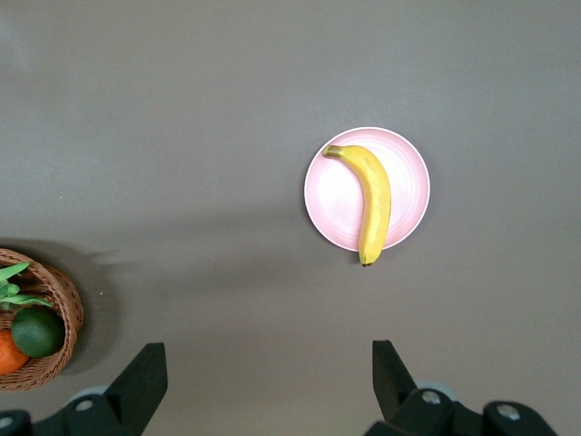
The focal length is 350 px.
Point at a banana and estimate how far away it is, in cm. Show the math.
Position in the image: (368, 195)
Edge pixels: (348, 145), (383, 247)
Apparent size = √((383 − 348)² + (247 − 145)²) = 108 px
True size ≈ 16.5 cm
Distance = focal length × true size ÷ apparent size = 350 × 16.5 ÷ 108 = 53.5 cm
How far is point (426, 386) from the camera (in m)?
0.621
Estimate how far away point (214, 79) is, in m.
0.559
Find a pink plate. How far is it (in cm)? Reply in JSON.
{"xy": [330, 205], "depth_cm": 57.8}
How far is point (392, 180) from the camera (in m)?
0.568
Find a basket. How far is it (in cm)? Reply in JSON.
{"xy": [64, 350], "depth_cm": 55.7}
